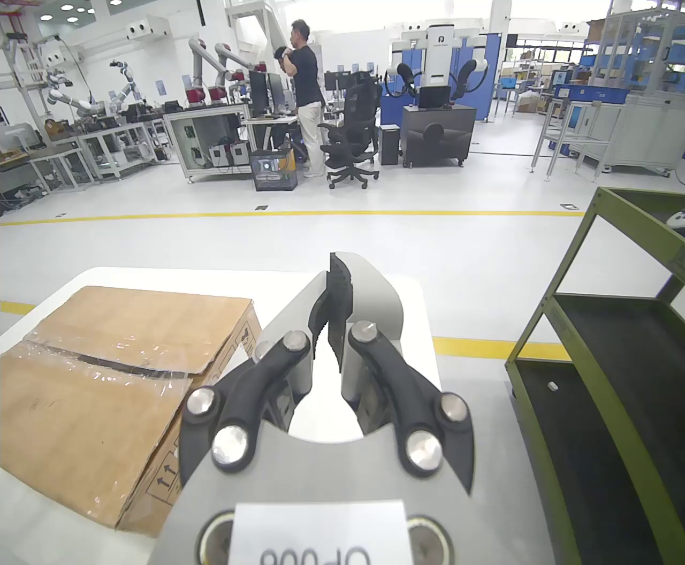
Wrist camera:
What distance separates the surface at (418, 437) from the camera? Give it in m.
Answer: 0.058 m
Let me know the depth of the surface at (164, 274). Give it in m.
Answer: 0.590 m
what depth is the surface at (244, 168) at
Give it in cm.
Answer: 316.0 cm
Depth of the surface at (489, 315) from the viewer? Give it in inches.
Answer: 47.4 in
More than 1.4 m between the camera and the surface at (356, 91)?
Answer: yep
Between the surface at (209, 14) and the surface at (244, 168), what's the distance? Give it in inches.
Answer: 146.0 in
